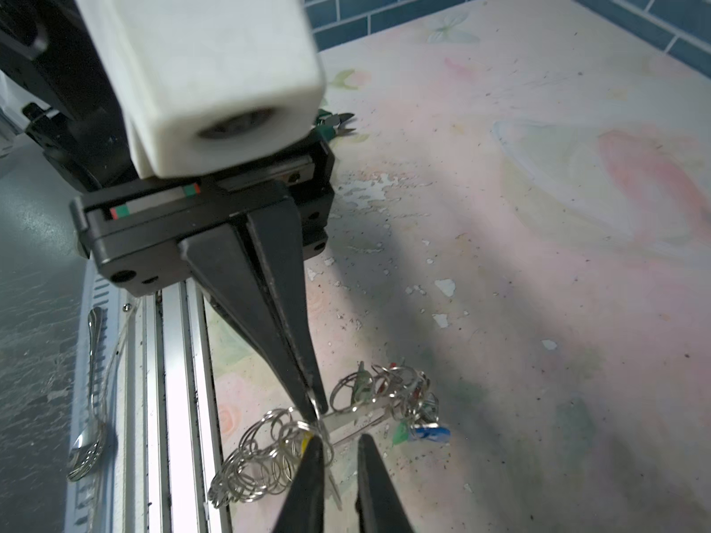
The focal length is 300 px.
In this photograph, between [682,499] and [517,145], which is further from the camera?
[517,145]

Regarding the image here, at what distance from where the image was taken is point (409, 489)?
0.232m

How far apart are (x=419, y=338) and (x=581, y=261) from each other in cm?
18.4

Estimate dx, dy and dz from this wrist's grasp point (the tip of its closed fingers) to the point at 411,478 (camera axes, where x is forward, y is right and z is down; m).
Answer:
(0.143, 0.051, 0.103)

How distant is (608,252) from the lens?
32.5 centimetres

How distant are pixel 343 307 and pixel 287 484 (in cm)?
16.3

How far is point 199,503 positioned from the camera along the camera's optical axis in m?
0.233

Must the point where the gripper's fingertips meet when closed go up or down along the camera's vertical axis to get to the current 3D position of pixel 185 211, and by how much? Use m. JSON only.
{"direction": "up", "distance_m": 0.071}

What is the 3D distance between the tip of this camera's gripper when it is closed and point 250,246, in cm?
7.1

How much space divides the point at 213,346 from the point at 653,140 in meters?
0.562

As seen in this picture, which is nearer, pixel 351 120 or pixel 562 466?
pixel 562 466

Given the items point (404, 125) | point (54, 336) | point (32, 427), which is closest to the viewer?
point (32, 427)

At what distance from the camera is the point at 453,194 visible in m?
0.373

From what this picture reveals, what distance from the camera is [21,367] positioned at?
0.293 metres

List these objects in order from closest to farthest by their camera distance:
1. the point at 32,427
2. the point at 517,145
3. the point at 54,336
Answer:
the point at 32,427
the point at 54,336
the point at 517,145

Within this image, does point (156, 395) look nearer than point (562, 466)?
No

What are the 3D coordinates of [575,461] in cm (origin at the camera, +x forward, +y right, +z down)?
(23.7, 16.8, 14.1)

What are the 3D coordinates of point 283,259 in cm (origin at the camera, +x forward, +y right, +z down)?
(10.9, -2.6, -0.2)

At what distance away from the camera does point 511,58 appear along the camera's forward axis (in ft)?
1.640

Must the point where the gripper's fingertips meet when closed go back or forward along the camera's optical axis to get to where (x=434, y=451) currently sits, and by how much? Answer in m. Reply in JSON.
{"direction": "forward", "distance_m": 0.151}

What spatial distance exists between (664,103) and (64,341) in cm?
78.0

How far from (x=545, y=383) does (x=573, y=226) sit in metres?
0.170

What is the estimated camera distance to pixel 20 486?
0.240 m

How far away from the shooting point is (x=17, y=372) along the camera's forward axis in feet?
0.952

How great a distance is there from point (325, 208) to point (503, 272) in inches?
9.55

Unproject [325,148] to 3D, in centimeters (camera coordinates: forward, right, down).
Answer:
(12.4, -1.3, -4.5)

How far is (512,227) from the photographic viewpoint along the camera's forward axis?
1.134 feet
